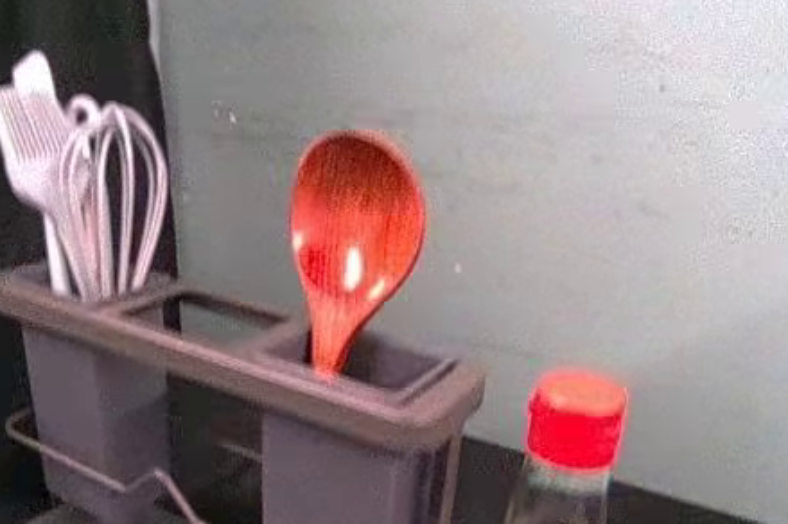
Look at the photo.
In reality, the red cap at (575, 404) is 0.028 metres wide.
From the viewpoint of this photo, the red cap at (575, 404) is 0.219 metres away.
